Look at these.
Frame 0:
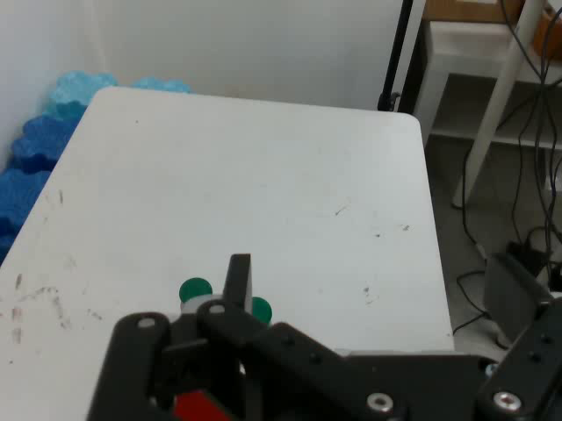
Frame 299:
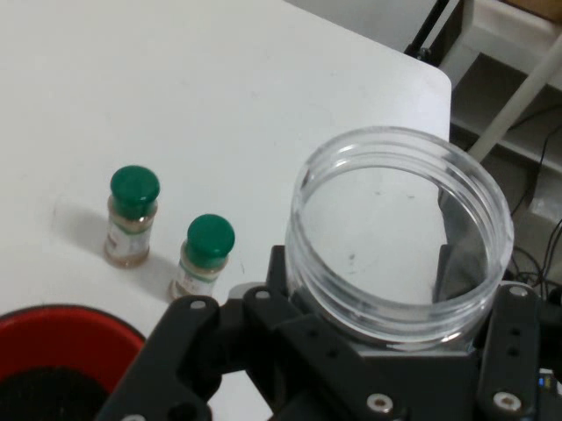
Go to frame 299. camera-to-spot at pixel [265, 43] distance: 72.7 cm
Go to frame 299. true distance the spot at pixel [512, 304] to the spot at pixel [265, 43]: 64.8 cm
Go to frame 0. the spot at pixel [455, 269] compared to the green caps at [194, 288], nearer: The green caps at [194, 288]
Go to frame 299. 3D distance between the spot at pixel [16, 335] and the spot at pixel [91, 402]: 7.2 cm
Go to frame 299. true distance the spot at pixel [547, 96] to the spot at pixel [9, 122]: 119.5 cm
